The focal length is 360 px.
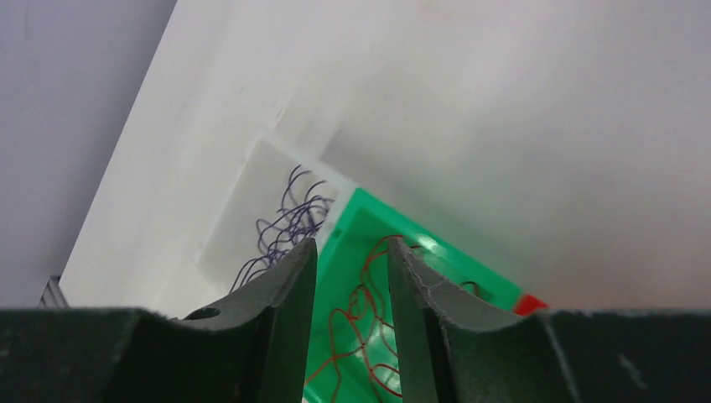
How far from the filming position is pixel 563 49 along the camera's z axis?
0.264 meters

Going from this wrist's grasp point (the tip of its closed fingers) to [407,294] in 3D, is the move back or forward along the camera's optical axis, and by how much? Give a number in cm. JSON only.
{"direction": "back", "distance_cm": 5.6}

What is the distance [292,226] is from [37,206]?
1.728 ft

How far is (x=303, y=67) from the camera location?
0.401 meters

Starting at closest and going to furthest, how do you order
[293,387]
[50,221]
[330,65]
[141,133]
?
[293,387] < [330,65] < [141,133] < [50,221]

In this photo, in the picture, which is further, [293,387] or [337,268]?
[337,268]

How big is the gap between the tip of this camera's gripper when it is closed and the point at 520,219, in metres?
0.167

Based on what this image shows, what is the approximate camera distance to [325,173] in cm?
35.8

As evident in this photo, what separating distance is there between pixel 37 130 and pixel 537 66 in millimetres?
690

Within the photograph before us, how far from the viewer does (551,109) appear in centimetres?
26.3

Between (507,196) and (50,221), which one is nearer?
(507,196)

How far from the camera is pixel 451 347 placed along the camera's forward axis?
0.052 meters

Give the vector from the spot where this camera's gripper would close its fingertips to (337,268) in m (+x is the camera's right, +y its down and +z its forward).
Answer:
(-0.010, 0.031, 0.114)

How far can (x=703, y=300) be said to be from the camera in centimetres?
20.6

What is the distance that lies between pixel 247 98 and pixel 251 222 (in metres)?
0.175

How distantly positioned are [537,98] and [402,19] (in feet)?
0.499

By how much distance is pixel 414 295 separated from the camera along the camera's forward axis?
0.283 ft

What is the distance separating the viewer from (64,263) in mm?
677

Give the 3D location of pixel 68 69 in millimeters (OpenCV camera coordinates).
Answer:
(-435, -203, 547)

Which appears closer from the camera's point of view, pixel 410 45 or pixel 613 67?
pixel 613 67

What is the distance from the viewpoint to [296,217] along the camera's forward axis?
366mm

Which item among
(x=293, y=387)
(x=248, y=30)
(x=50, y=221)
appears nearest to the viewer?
(x=293, y=387)

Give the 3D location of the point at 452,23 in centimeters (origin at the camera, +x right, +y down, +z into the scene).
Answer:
(8.6, -15.7, 31.4)

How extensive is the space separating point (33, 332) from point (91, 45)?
689mm

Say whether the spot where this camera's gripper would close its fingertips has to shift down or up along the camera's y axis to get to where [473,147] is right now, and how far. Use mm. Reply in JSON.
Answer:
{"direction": "up", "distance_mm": 61}

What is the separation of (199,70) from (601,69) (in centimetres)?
47.7

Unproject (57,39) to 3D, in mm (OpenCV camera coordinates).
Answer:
(-432, -237, 524)
